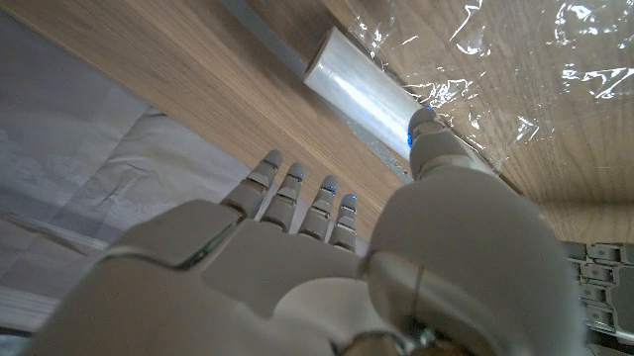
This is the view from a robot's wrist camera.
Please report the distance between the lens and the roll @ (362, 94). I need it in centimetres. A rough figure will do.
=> Estimated at 17 cm.
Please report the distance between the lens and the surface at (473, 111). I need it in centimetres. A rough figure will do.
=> Estimated at 20 cm.
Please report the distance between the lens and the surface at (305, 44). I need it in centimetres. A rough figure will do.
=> Estimated at 19 cm.
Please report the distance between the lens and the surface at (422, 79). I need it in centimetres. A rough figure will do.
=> Estimated at 19 cm.
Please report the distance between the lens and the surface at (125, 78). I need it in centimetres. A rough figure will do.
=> Estimated at 31 cm.
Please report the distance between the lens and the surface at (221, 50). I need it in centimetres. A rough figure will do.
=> Estimated at 23 cm.
